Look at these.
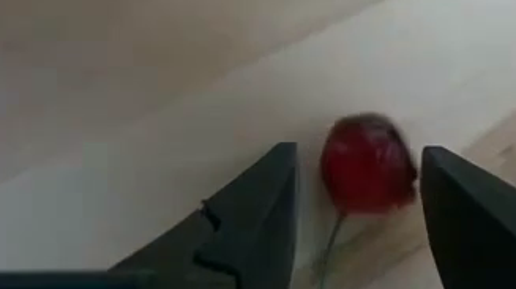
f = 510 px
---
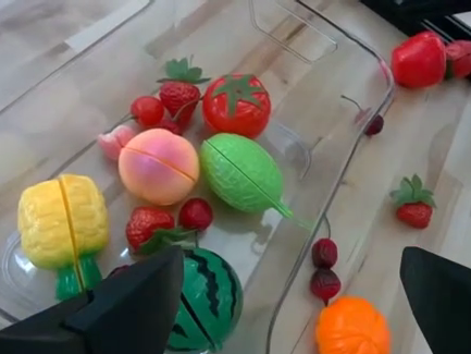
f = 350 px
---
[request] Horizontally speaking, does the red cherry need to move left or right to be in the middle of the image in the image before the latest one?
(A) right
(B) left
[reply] B
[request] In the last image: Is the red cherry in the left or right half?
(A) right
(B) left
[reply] A
